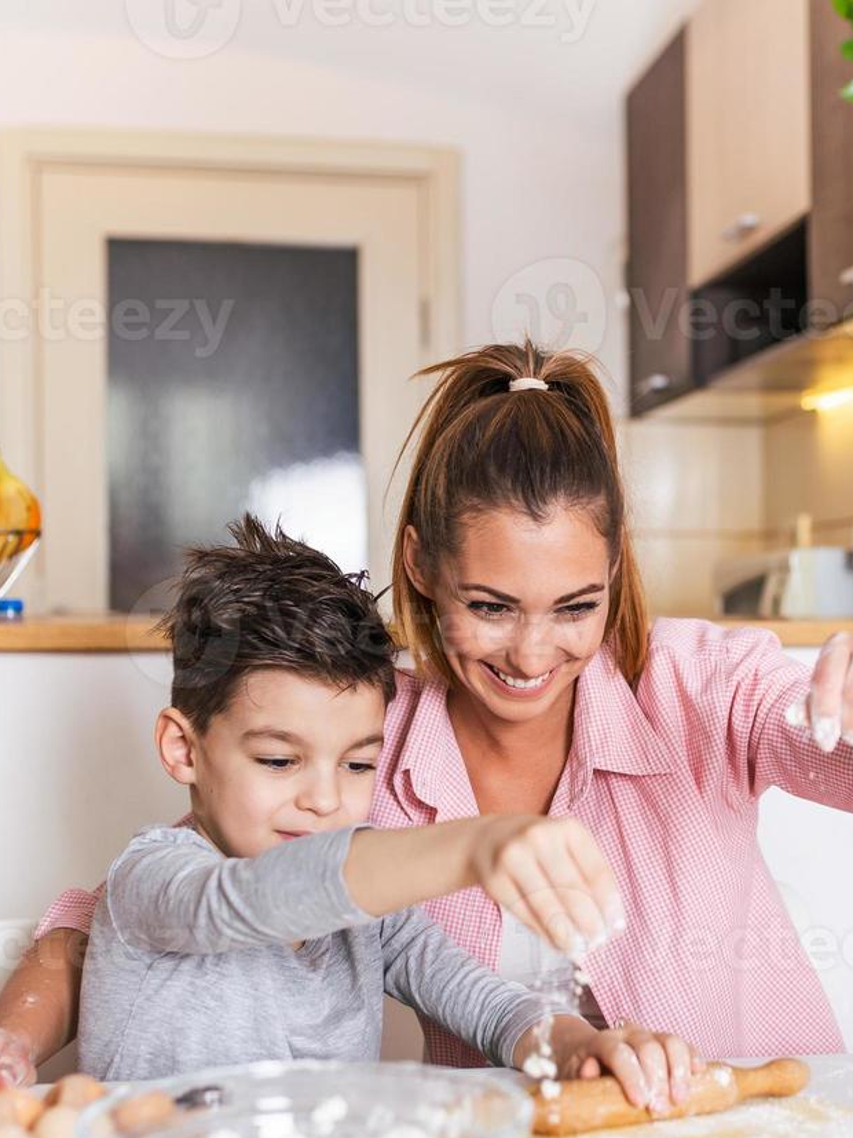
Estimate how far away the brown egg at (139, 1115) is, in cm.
80.3
